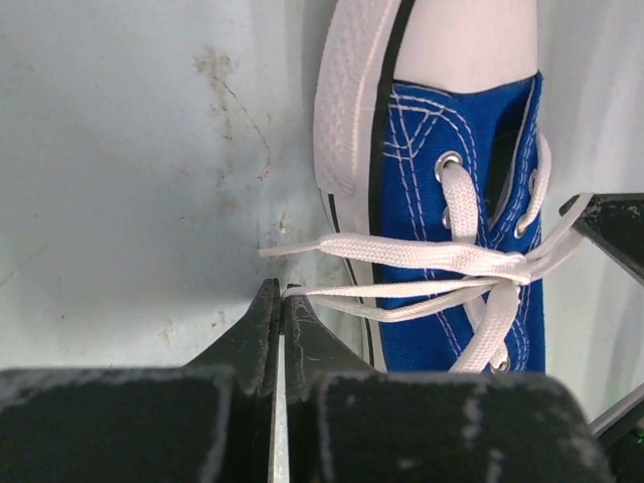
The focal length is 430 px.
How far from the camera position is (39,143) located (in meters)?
0.100

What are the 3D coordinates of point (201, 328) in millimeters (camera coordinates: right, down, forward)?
(-39, 28, 139)

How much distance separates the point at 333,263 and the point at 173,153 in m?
0.073

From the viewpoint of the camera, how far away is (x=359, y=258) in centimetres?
13.0

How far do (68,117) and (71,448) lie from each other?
0.320ft

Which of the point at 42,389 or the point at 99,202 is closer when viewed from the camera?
the point at 42,389

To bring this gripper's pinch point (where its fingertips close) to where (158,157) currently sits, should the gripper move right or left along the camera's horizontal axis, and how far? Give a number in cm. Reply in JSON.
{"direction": "left", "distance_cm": 3.2}

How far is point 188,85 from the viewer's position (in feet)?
0.390

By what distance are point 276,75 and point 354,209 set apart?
1.91 inches

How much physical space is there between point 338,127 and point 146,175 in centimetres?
5.8

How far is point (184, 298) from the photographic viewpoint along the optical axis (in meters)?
0.133

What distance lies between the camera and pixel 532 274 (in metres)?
0.168

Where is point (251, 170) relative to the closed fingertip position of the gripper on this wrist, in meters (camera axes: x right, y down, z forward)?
(-0.009, -0.041, -0.012)

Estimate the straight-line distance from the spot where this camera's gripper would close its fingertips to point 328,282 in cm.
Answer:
2.5

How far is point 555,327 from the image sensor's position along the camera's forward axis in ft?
0.981

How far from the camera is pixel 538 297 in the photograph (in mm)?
174

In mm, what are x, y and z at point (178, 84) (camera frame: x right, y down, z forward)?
(-40, -44, 117)

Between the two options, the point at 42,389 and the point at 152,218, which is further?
the point at 152,218

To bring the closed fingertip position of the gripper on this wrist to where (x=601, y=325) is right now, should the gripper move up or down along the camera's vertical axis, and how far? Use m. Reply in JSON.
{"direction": "down", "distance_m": 0.046}

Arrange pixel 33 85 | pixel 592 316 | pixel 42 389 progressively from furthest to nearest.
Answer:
pixel 592 316, pixel 33 85, pixel 42 389

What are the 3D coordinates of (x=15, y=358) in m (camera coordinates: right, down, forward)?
(-0.081, 0.031, 0.107)

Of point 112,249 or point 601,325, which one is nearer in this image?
point 112,249

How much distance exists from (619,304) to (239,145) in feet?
1.158

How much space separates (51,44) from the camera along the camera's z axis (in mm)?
97

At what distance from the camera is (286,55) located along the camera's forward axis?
135 millimetres

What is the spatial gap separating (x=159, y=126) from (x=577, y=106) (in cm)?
23.0

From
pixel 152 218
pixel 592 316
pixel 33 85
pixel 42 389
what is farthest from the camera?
pixel 592 316
